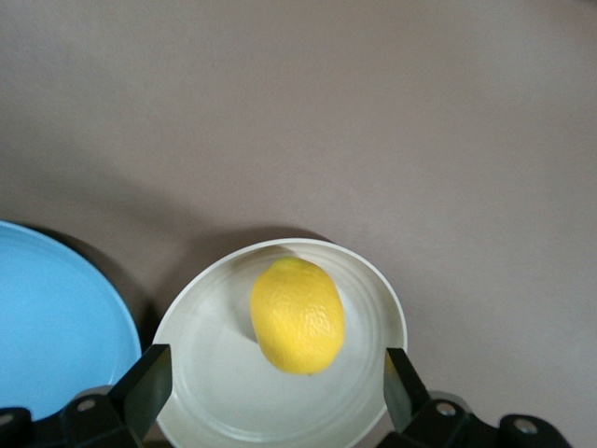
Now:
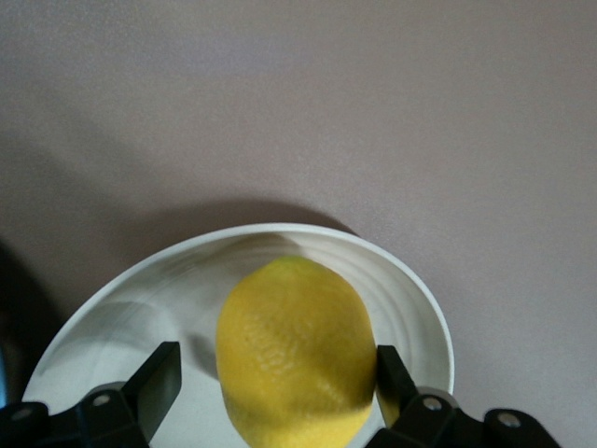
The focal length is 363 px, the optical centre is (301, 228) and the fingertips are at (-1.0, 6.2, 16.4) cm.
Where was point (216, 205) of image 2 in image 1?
[239, 233]
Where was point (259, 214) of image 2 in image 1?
[265, 235]
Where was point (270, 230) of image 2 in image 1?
[274, 243]
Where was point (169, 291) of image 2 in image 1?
[219, 287]
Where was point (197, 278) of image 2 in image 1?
[234, 278]
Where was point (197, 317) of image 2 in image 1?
[236, 302]
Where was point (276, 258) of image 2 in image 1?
[279, 260]
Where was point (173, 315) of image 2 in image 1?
[223, 301]
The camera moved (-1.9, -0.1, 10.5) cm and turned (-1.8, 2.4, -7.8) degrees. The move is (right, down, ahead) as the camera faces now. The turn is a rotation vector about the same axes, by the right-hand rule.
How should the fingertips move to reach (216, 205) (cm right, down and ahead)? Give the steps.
Same point in image 1: (239, 233)
Lens distortion: small
Without the rotation = (239, 233) rotated by (1.8, -2.4, 7.8) degrees = (224, 212)
Shift in x = 224 - 216 = 8 px, too small to triangulate
Depth by eye ≈ 16.2 cm
Right of the camera = (x - centre x) * depth / focal length = (216 - 301) * 16.2 / 363 = -3.8 cm
Down from the camera = (y - centre y) * depth / focal length = (205 - 228) * 16.2 / 363 = -1.0 cm
From the fingertips = (right, down, depth) - fingertips = (-3.8, -1.0, 16.2) - (-1.0, 6.2, 16.4) = (-2.8, -7.2, -0.2) cm
Between the fingers? no
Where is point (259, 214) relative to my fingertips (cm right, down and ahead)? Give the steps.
Same point in image 1: (265, 235)
Lens distortion: small
Without the rotation = (265, 235) rotated by (1.8, -2.4, 7.8) degrees = (250, 218)
Shift in x = 250 - 259 = -9 px, too small to triangulate
Depth by eye ≈ 16.8 cm
Right of the camera = (x - centre x) * depth / focal length = (259 - 301) * 16.8 / 363 = -1.9 cm
Down from the camera = (y - centre y) * depth / focal length = (214 - 228) * 16.8 / 363 = -0.6 cm
From the fingertips = (right, down, depth) - fingertips = (-1.9, -0.6, 16.8) - (-1.0, 6.2, 16.4) = (-0.9, -6.8, 0.4) cm
Between the fingers? no
